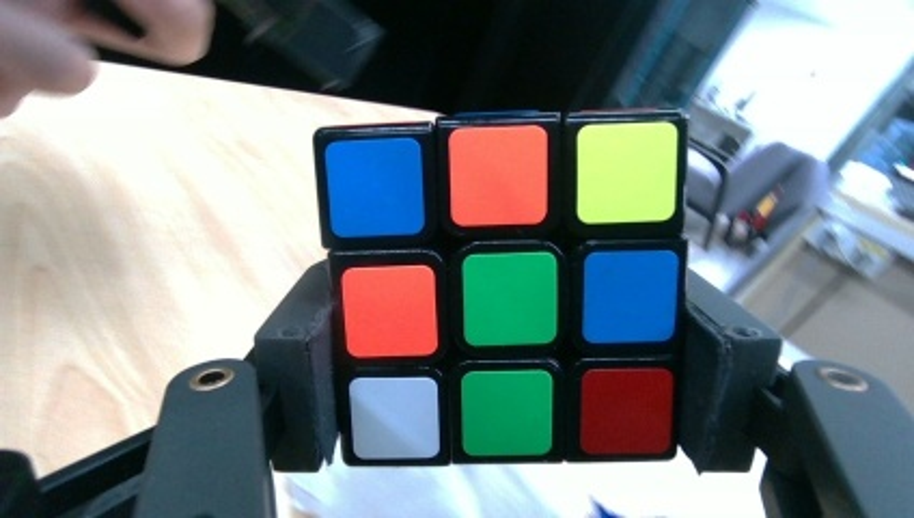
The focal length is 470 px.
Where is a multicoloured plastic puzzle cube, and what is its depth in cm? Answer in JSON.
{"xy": [503, 214], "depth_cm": 7.5}
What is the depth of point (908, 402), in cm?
116.7
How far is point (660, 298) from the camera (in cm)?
7.7
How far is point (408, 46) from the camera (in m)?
1.305
